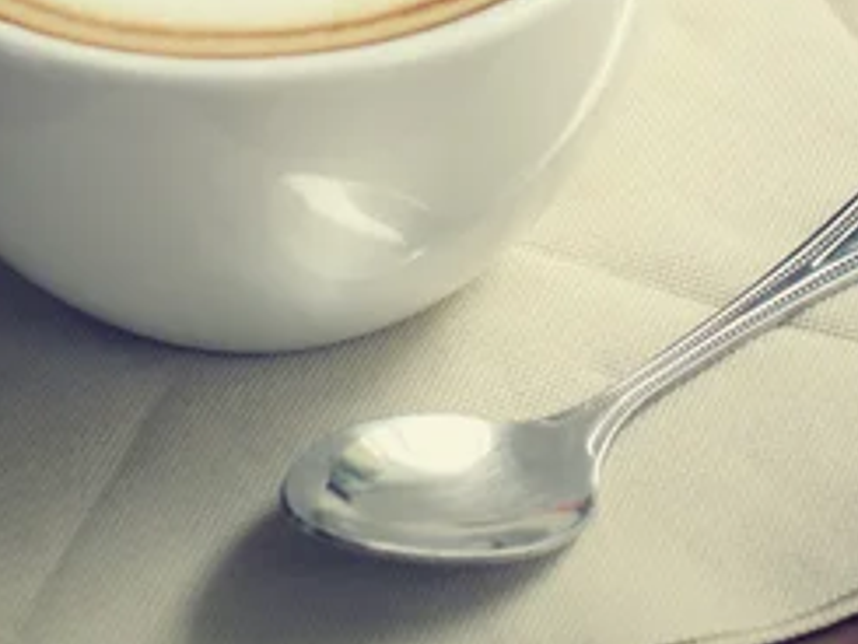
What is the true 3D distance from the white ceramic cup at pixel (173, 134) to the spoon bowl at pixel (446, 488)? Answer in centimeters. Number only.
5.3
